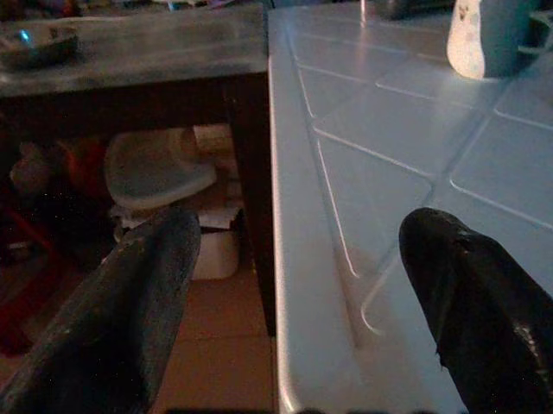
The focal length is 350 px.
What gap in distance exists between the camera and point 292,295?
146mm

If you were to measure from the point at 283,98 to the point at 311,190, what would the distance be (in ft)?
0.45

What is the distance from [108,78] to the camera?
16.00 inches

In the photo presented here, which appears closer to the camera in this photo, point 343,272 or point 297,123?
point 343,272

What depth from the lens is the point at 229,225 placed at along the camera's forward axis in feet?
2.84

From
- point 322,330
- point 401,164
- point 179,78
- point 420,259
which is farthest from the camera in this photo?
point 179,78

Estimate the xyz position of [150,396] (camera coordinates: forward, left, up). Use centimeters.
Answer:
(6.9, 2.6, -3.8)

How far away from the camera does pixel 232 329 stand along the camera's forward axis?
877 millimetres

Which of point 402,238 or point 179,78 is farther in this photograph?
point 179,78

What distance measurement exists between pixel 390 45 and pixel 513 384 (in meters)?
0.41

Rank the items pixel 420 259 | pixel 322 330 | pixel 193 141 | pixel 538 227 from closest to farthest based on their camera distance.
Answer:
pixel 420 259 < pixel 322 330 < pixel 538 227 < pixel 193 141

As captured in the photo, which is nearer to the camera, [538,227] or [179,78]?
[538,227]

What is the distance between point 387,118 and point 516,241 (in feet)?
0.43

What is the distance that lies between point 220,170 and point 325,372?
840mm

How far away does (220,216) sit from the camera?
2.831 ft

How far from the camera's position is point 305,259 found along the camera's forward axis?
0.529 feet

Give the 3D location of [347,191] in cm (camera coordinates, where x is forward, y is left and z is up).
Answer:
(19.6, -3.8, 0.8)

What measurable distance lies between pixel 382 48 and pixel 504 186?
0.26m

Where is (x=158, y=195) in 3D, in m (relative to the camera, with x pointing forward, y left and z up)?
(0.869, 0.303, 0.026)

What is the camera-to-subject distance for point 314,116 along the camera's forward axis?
273 millimetres

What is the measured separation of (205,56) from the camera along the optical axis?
1.381ft

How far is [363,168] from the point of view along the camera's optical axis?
0.21 m

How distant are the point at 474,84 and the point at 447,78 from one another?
0.03 metres
